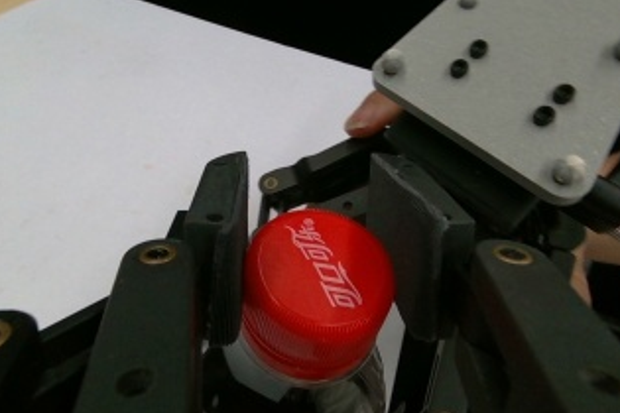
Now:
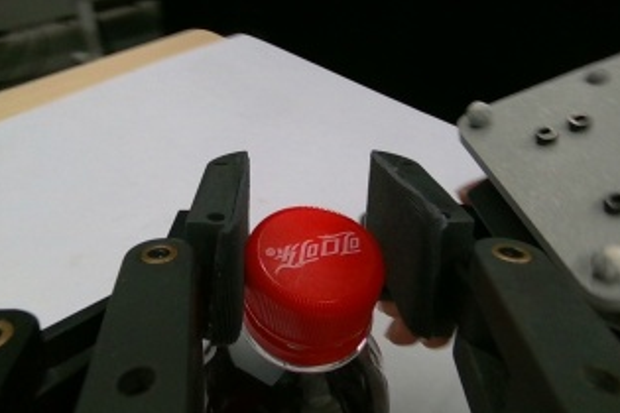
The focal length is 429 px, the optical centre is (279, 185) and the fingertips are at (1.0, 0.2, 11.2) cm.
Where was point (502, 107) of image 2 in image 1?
[406, 49]
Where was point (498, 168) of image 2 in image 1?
[430, 108]
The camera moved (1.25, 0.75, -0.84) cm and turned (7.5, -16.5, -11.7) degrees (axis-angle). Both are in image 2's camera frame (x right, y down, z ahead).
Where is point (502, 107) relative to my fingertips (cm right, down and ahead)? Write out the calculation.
In image 1: (406, 49)
Lens distortion: small
Without the rotation = (406, 49) rotated by (-7.5, 16.5, 11.7) degrees = (574, 138)
Parallax in x = 574 - 502 = 72 px
Pixels from centre = 574 - 279 = 295 px
Depth = (focal length * move right - pixels from centre * move ahead) / parallax = (429 * 1.25 - 295 * (-0.84)) / 72 = (536.25 - (-247.8)) / 72 = 784.05 / 72 = 10.9 cm
Right of the camera = (x - centre x) * depth / focal length = (502 - 279) * 10.9 / 429 = 5.7 cm
Down from the camera = (y - centre y) * depth / focal length = (107 - 185) * 10.9 / 429 = -2.0 cm
Offset = (right, down, depth) - fingertips = (5.7, -2.0, 10.9) - (1.0, 0.2, 11.2) = (4.7, -2.2, -0.3) cm
Between the fingers? no
